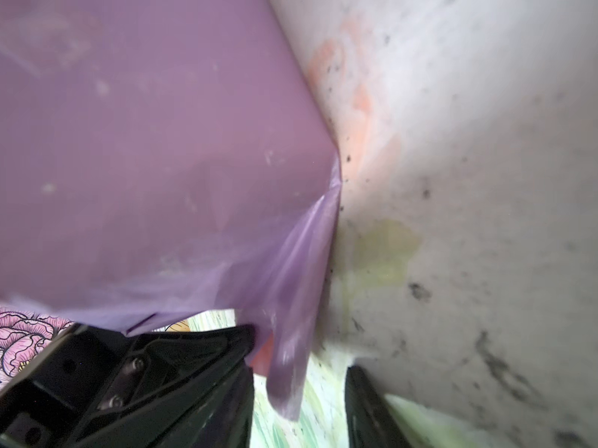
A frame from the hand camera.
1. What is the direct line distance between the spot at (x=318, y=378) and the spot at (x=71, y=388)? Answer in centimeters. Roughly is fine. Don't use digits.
Twelve centimetres
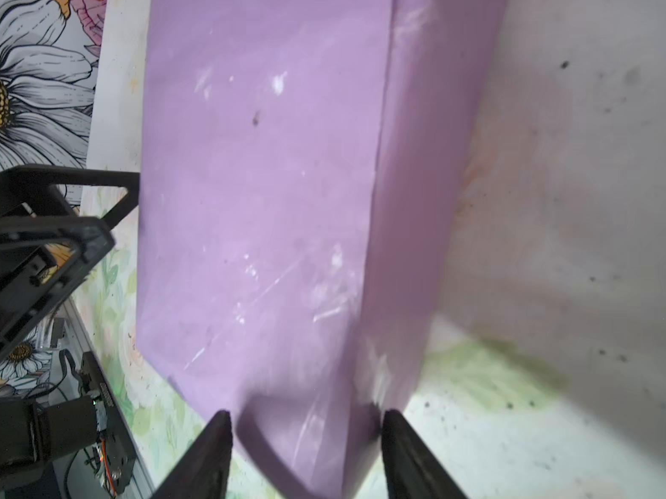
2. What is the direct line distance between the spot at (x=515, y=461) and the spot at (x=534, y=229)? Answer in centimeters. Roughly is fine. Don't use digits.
Nine centimetres
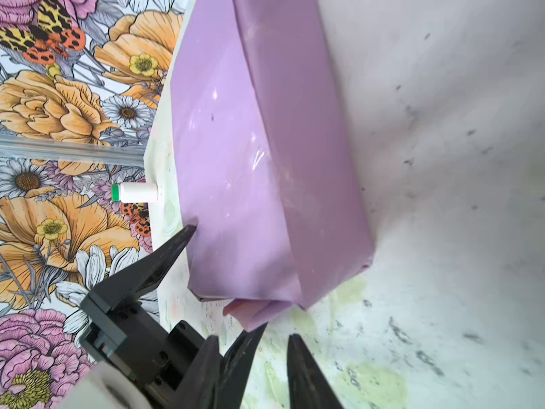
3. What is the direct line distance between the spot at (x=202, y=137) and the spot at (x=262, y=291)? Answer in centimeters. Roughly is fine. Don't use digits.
Eleven centimetres
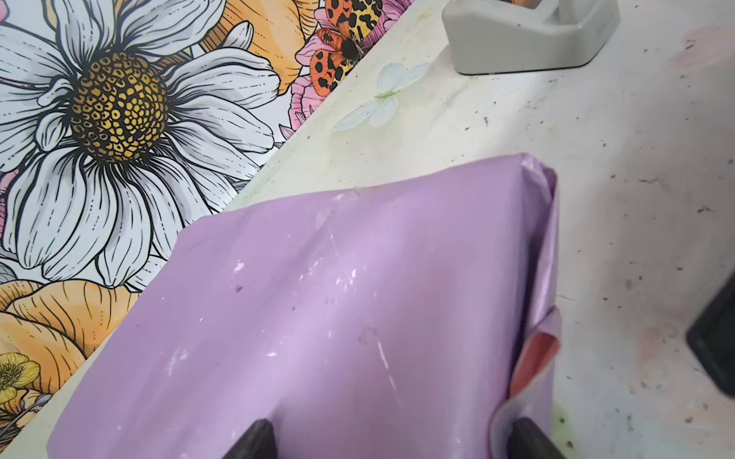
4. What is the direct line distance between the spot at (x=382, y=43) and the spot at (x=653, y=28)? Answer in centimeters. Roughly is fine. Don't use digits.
Thirty-one centimetres
